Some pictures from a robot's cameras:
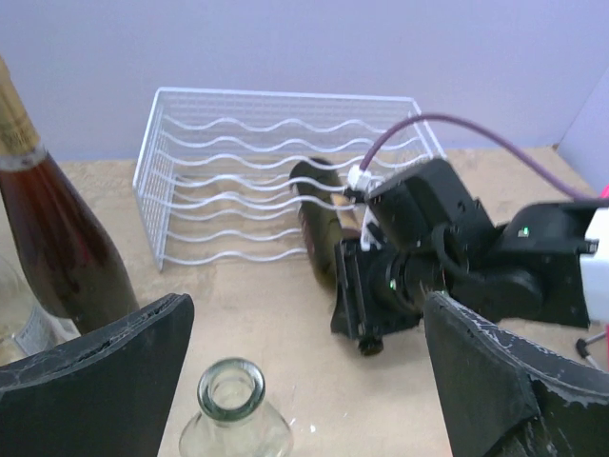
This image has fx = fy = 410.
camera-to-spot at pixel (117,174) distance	66.1 cm.
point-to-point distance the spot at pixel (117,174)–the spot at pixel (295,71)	32.3 cm.
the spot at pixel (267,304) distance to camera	51.6 cm.
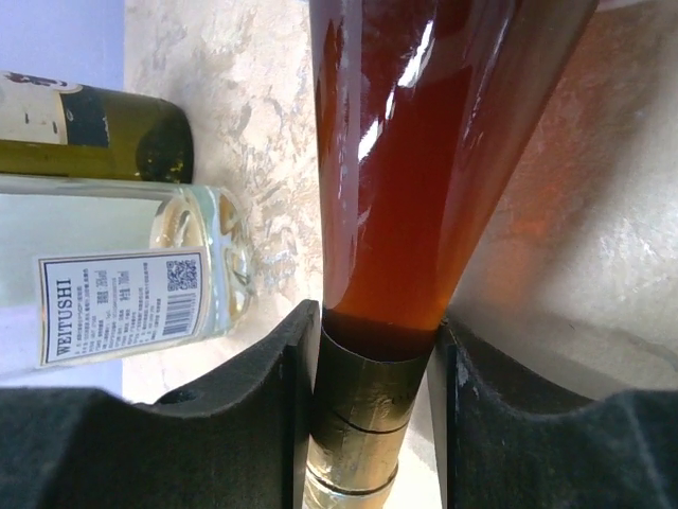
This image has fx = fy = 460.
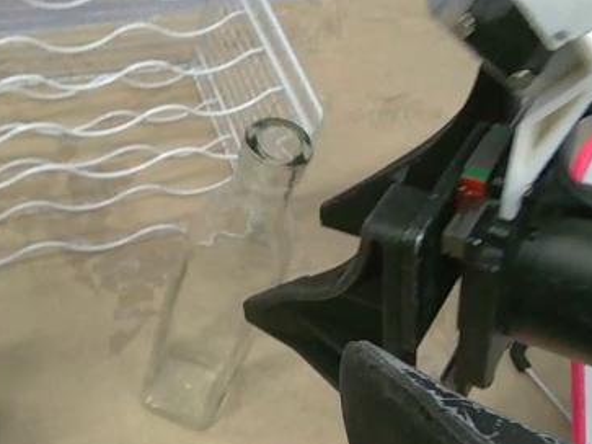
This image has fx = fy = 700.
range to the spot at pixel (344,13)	79.8 cm.
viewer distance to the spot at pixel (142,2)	56.3 cm.
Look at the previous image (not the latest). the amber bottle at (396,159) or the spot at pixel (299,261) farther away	The spot at pixel (299,261).
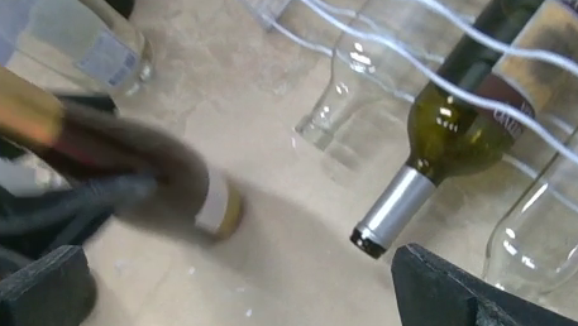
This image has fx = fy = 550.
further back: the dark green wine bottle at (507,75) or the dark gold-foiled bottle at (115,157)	The dark green wine bottle.
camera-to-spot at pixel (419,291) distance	13.0 cm.
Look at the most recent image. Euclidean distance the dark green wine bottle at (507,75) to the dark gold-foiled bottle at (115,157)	25.6 cm.
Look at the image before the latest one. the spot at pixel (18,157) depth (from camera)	55.4 cm.
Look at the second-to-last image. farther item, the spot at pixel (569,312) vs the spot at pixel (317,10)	The spot at pixel (317,10).
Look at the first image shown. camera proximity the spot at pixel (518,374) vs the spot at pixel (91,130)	The spot at pixel (518,374).
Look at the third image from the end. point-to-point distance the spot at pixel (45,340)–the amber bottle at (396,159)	17.3 cm.
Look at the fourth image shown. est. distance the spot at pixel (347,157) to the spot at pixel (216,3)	23.5 cm.
